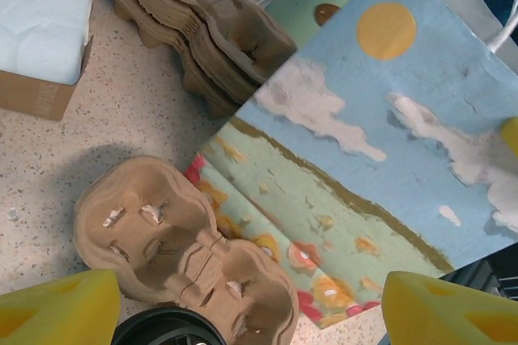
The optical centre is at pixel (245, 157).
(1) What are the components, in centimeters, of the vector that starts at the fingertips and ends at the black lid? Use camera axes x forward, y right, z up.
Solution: (10.1, -4.5, -6.7)
